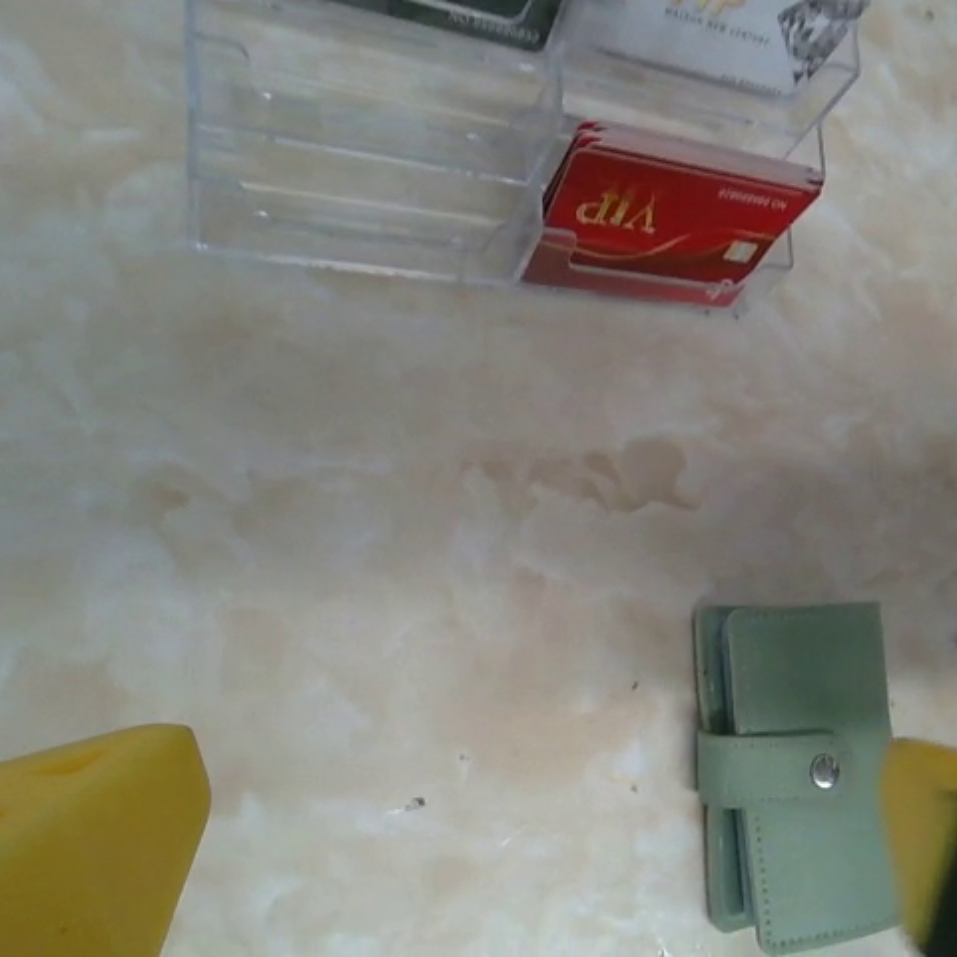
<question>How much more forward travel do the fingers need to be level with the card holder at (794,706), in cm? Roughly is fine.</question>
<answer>13 cm or so.</answer>
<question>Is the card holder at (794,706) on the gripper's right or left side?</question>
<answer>Should be right.</answer>
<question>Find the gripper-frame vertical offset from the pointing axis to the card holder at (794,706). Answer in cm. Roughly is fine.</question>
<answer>Move the gripper 10 cm down.</answer>
